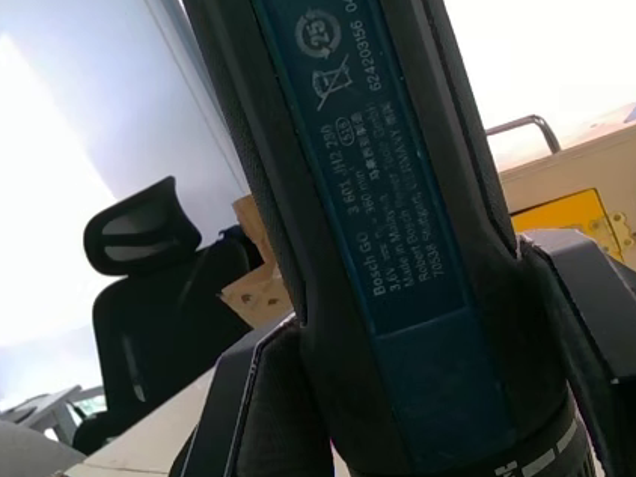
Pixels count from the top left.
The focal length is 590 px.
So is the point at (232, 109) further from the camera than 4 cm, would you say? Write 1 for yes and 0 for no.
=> 1
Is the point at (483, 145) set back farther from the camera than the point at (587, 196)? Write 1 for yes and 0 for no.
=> 0
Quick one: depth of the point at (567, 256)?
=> 7.4 cm, roughly.
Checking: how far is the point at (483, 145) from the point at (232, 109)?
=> About 3.2 cm.
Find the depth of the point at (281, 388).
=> Its depth is about 8.1 cm.
